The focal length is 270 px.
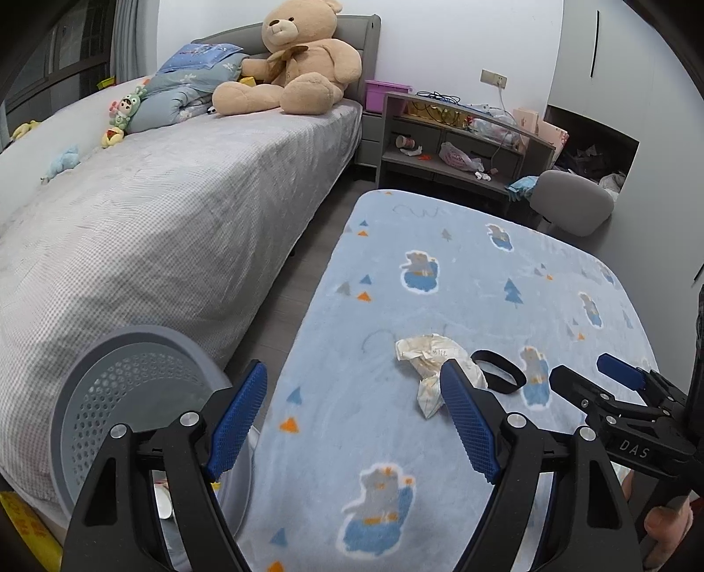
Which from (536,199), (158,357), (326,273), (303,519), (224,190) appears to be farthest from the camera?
(536,199)

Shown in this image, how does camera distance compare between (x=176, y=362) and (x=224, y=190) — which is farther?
(x=224, y=190)

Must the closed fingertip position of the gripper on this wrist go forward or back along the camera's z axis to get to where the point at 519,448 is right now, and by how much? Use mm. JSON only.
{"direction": "back", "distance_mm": 72}

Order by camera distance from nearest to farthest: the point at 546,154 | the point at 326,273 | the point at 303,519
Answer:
the point at 303,519
the point at 326,273
the point at 546,154

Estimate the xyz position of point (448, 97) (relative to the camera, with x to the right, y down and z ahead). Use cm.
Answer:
(57.9, -124.1, 123.6)

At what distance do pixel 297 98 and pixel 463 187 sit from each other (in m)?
0.97

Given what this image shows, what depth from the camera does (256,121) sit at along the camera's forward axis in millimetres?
746

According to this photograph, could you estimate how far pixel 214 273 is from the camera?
1.563ft

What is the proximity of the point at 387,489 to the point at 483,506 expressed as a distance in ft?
0.31

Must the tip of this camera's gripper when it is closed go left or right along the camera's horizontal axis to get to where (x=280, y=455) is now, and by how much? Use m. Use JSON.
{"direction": "left", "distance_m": 0.061}

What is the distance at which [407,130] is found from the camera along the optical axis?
4.053 feet

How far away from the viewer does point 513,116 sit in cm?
114.8

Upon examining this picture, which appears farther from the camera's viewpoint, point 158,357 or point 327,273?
point 327,273

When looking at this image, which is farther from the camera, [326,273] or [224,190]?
[224,190]

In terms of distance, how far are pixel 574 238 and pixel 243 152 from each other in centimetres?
116.0

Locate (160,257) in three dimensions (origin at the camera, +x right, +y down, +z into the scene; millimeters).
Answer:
(-299, -67, 338)

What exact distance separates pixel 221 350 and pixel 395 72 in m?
1.79

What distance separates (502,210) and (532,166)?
380mm

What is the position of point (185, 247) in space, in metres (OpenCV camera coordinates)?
(-0.282, -0.090, 0.388)

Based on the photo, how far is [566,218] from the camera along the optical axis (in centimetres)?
71.7

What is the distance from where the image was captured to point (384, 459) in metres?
0.20

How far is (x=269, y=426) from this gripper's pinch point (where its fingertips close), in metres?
0.13

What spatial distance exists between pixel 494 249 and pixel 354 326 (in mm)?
305

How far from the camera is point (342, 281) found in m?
0.34

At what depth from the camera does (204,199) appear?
0.41 m

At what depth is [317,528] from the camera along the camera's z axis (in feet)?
0.51

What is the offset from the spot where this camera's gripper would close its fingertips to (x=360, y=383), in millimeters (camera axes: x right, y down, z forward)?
(7, 44, 119)
